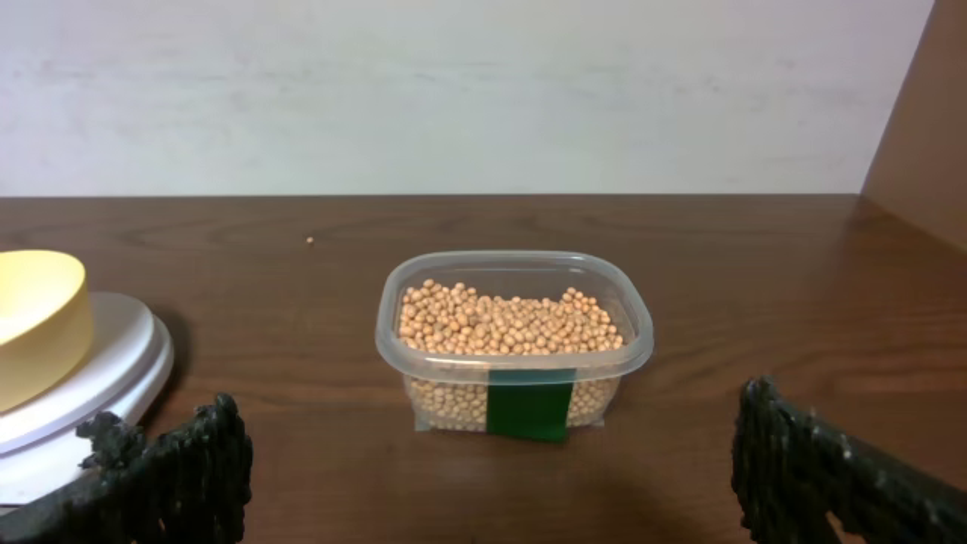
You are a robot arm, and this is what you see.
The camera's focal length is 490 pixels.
Comparing the green label with the white scale at (115, 380), the object closer to the gripper's fingertips is the green label.
To reach the green label, the pale yellow bowl at (46, 307) would have to move horizontally in the image, toward the right.
The way the green label must go, vertically in the frame, to land at the pale yellow bowl at (46, 307) is up.
